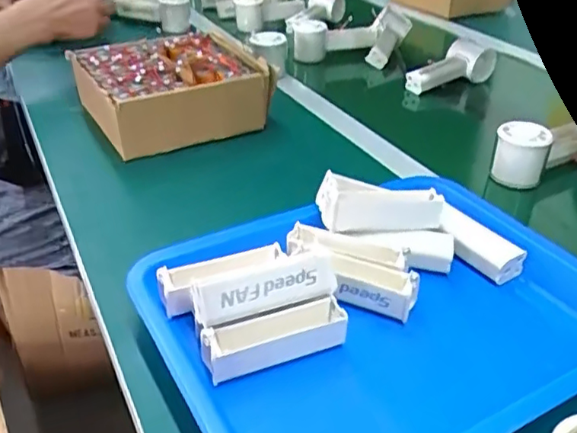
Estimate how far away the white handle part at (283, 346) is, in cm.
40.7
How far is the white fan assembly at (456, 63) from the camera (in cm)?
92.8
